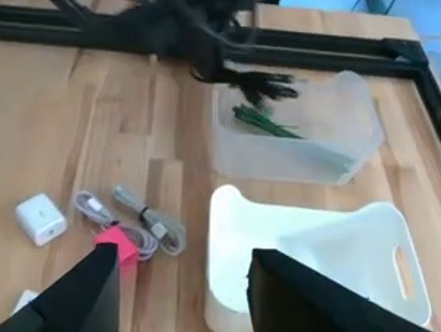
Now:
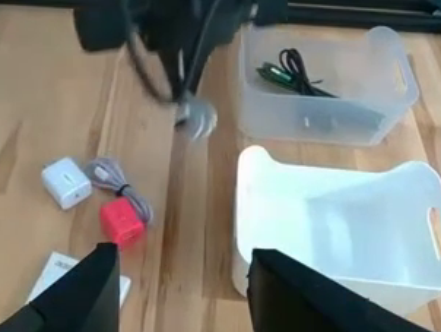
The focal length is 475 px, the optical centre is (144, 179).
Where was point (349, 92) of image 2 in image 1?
[318, 134]
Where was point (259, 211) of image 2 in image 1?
[231, 249]
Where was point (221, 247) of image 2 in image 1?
[194, 284]
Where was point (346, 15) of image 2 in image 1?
[315, 58]
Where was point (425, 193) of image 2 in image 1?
[390, 233]
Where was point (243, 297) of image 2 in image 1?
out of view
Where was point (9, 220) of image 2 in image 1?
out of view
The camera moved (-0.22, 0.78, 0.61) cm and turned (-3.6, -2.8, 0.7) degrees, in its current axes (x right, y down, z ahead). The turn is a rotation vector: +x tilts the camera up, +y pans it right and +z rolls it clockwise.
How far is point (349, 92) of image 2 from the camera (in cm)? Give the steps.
In image 1: (318, 134)
Lens distortion: small
With the camera's turn undone = (318, 134) rotated by (3.6, 2.8, -0.7) degrees = (346, 100)
Disparity in y = 100 − 92 = 8 px, too small to triangulate
Depth by eye ≈ 62.7 cm
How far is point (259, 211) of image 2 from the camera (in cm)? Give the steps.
In image 1: (231, 249)
Lens distortion: small
With the camera's turn undone = (231, 249) rotated by (3.6, 2.8, -0.7) degrees = (255, 218)
Disparity in y = 218 − 211 = 7 px, too small to triangulate
Depth by eye ≈ 51.6 cm
